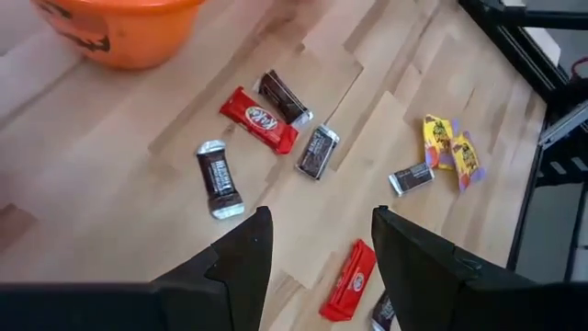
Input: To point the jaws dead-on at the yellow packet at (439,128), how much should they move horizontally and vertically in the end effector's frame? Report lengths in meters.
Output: 0.199 right and 0.038 down
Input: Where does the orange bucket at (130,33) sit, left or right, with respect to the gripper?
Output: left
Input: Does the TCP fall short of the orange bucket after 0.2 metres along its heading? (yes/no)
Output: No
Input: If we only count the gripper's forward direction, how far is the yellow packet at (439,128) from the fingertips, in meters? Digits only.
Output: 0.334
